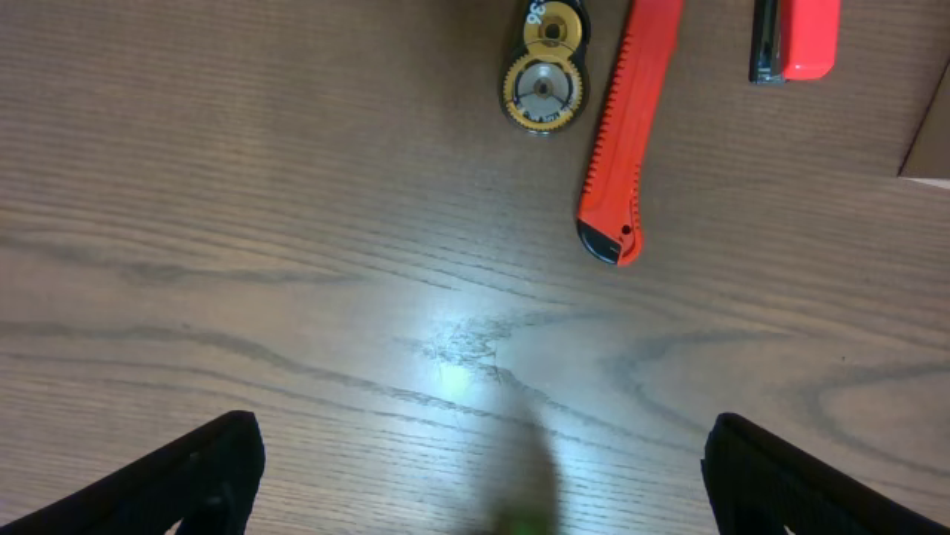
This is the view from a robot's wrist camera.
> If the camera image is displayed rotated a half-turn, which side, left or right, would the red stapler at (796, 34) be on relative to the orange box cutter at (631, 127)?
left
> If the right half of the photo were blacked out, could you still see the red stapler at (796, 34)?
no
> If the items were numbered upward starting from the bottom of the picture, which of the orange box cutter at (631, 127) or the red stapler at (796, 34) gets the smaller number?
the orange box cutter
> To push the orange box cutter at (631, 127) away from the gripper, which side of it should your hand go on, left or right, as seen from the camera?
left
